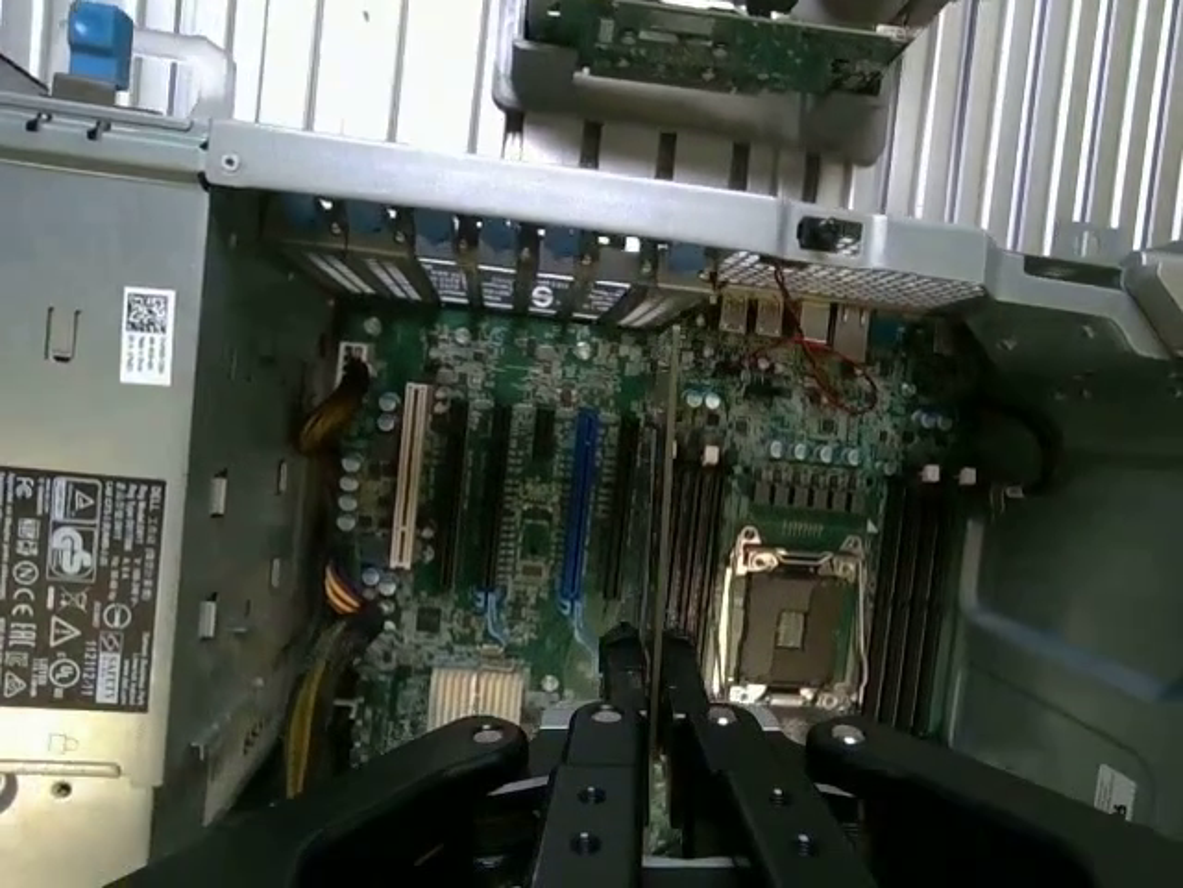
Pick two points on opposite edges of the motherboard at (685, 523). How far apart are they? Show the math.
Real size ≈ 27.7 cm
Edge pixels: (330, 534), (881, 517)
Size in pixels = √((881 − 330)² + (534 − 517)²) = 551 px
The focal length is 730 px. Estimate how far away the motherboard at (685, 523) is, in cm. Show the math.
Distance from the camera = focal length × real size / size in pixels = 730 × 27.7 / 551 = 36.7 cm
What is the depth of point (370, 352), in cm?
34.1
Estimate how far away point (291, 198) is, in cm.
22.5
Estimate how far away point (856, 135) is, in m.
0.378
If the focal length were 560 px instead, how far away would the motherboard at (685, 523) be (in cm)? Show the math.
Distance from the camera = focal length × real size / size in pixels = 560 × 27.7 / 551 = 28.2 cm
